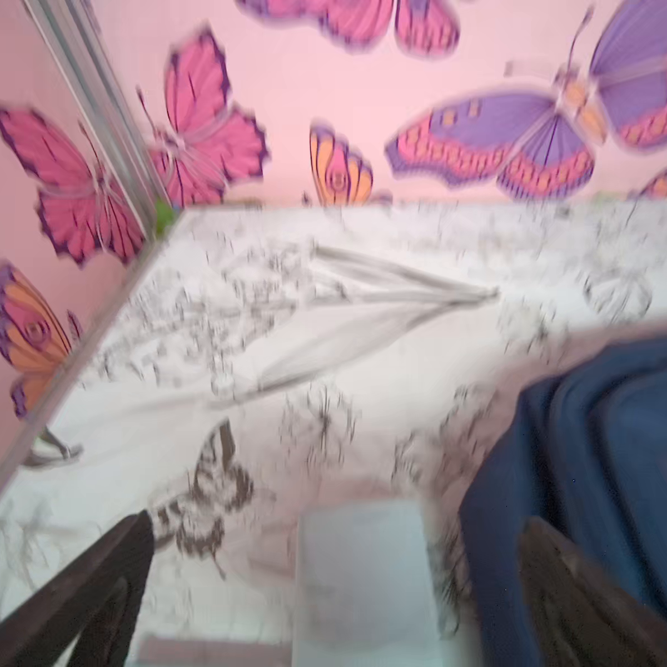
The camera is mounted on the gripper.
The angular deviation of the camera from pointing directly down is 41°.
